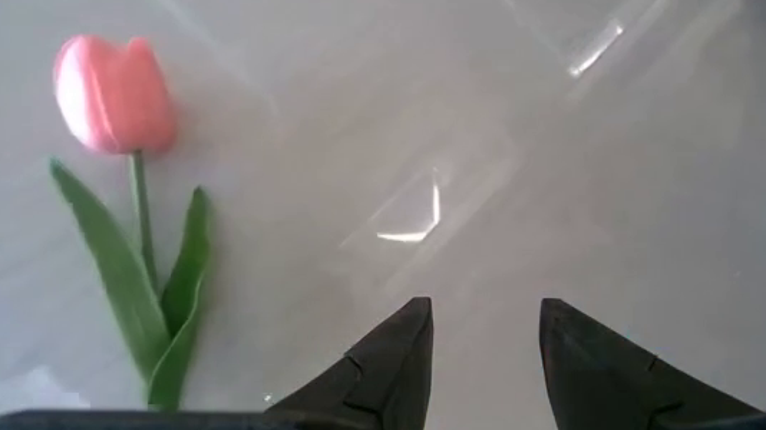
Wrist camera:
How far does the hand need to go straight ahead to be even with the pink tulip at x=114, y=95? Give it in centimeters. 9.2 cm or so.
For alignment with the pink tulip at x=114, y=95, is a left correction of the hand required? Yes
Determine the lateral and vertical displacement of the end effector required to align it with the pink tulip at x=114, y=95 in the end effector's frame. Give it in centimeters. Move the gripper 14.2 cm left and 4.8 cm up.
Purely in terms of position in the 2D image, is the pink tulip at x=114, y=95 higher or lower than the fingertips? The pink tulip at x=114, y=95 is higher in the 2D image.
